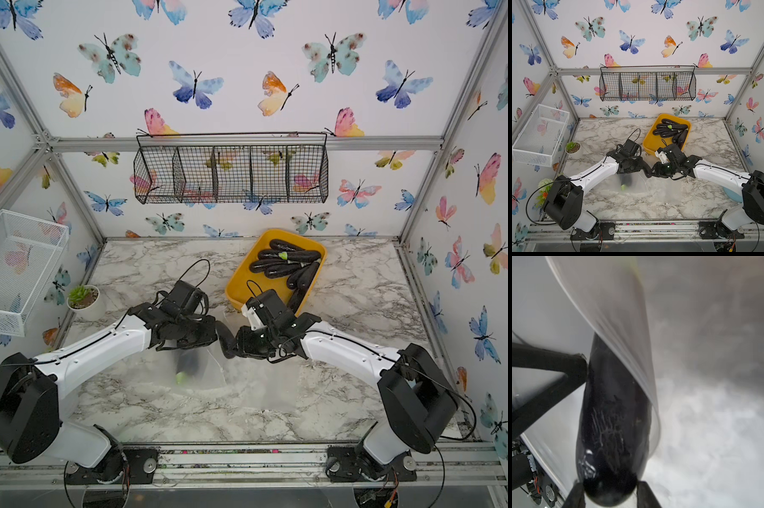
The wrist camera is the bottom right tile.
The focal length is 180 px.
In this photo, of the point at 735,426 and the point at 633,489, the one closer to the camera is the point at 633,489.
Looking through the camera, the point at 701,284 is about 17.0 cm away.
Comparing the point at 754,277 and the point at 566,495, the smaller distance from the camera belongs to the point at 754,277.
